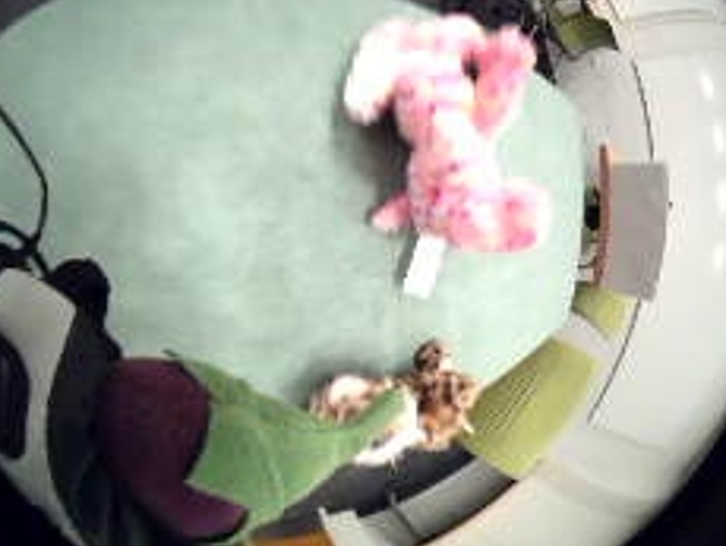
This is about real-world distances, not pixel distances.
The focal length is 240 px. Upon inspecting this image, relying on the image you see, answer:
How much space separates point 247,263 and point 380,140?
12.9 centimetres

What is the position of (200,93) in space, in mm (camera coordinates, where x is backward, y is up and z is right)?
(-97, 106, -97)

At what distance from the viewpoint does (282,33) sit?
0.103 meters

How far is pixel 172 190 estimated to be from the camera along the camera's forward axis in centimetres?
10.8

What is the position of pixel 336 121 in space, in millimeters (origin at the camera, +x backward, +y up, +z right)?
(-139, 101, -17)

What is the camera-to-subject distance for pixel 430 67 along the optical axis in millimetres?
107

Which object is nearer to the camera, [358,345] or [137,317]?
[137,317]

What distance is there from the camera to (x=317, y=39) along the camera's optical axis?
0.114 m

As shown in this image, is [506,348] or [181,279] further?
[506,348]

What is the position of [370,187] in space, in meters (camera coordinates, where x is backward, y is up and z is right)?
(-0.164, 0.061, 0.006)

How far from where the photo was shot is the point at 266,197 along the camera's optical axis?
0.134m

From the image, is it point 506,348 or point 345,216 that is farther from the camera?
point 506,348

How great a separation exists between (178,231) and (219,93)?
3.54 inches

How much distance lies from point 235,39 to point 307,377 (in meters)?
0.252

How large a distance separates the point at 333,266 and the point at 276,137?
0.095m

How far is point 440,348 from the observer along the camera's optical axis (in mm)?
234

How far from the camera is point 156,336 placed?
12.3 centimetres

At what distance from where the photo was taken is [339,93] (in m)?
0.133

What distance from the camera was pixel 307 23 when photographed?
0.350ft

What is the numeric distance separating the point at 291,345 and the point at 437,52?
0.733ft

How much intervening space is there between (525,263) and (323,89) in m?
0.330

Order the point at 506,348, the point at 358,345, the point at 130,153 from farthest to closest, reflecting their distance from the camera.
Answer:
the point at 506,348, the point at 358,345, the point at 130,153

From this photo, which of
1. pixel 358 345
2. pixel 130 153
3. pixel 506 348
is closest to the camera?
pixel 130 153
